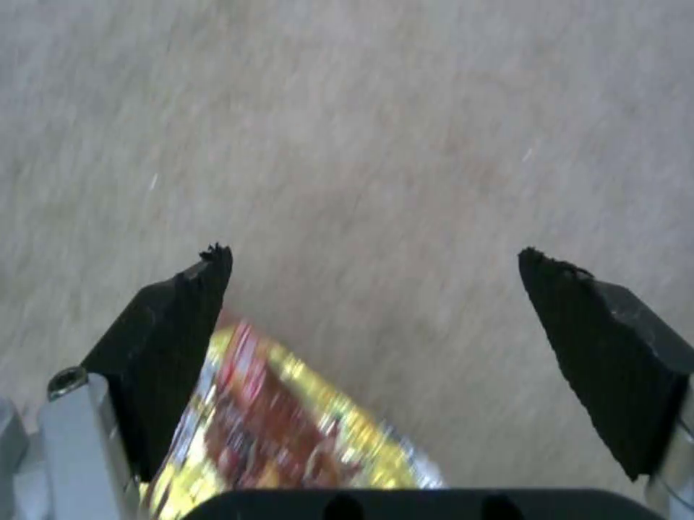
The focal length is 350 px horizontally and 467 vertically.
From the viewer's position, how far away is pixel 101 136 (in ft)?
0.685

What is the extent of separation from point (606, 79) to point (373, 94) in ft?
0.622

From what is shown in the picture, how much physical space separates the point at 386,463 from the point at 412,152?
0.145 m

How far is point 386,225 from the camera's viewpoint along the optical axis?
8.24 inches

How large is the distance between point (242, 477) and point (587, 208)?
238 mm

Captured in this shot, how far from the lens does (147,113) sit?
0.715ft

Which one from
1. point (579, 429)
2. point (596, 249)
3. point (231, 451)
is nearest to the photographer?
point (231, 451)

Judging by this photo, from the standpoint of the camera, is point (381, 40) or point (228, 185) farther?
point (381, 40)

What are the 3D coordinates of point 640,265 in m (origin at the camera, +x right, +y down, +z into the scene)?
(0.182, 0.002, 0.220)

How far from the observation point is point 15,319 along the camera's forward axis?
0.555 feet

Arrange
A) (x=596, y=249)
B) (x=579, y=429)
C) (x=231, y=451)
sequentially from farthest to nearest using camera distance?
(x=596, y=249) → (x=579, y=429) → (x=231, y=451)

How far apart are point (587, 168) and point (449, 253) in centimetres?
11.9

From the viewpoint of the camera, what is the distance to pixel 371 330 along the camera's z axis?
18.7 centimetres

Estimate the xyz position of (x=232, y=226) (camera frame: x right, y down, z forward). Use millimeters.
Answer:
(-66, -15, 199)

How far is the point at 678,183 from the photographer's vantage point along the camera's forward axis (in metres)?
0.247

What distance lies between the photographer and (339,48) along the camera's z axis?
0.837 ft

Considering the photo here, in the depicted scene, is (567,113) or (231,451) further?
(567,113)

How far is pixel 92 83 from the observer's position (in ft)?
0.724

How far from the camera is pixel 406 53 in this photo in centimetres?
26.1

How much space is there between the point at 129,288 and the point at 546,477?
0.221m

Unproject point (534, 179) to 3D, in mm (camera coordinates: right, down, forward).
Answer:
(123, -41, 234)

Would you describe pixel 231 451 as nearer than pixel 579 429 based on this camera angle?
Yes

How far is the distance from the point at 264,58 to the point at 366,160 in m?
0.093
